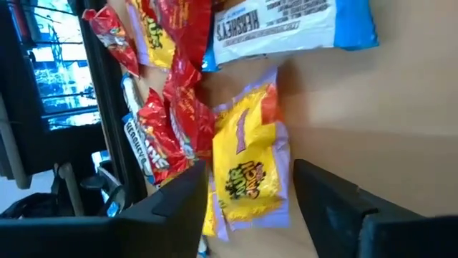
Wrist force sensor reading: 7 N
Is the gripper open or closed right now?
The gripper is open.
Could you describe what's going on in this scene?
Several packaged snacks in shiny red, yellow and purple, and blue and white wrappers lie on a tan surface. Dark gripper fingers reach in from the bottom edge, on either side of a yellow and purple packet. In the background to the left there are dark shapes and a bright window.
If I wanted my jaws lined up with the blue-and-white bar at (287, 26), how far would I slide sideways, in centimeters?
right: 1.3 cm
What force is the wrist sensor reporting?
7 N
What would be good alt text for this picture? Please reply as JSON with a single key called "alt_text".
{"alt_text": "Dark gripper fingers near colorful wrapped snacks on a tan surface"}
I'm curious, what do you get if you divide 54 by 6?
It's 9.
